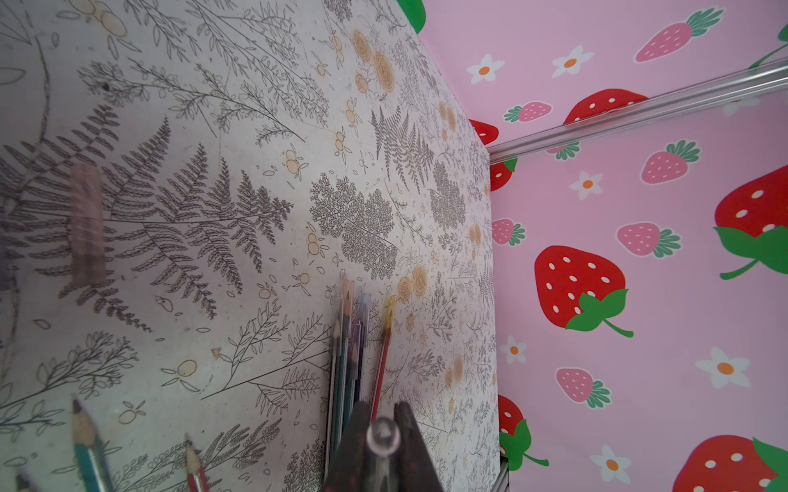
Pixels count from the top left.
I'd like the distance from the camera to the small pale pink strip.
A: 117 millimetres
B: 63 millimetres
A
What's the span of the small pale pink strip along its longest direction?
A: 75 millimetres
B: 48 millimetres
B
